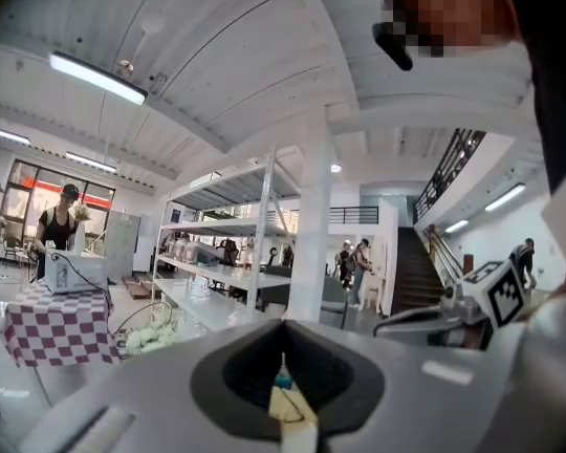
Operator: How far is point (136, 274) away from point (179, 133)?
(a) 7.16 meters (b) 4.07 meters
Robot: b
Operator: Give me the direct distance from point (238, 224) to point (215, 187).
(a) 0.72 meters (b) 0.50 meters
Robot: a
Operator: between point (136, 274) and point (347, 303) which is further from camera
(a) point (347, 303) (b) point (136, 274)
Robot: b
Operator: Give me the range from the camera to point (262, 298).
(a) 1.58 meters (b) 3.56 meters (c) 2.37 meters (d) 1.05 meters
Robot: a
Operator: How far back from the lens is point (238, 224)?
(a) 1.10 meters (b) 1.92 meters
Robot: a
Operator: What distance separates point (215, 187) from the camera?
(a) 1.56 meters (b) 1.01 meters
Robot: a
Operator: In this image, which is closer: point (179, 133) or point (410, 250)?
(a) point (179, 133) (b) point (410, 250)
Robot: a
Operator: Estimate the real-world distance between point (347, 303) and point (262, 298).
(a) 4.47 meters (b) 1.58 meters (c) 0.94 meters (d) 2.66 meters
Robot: c
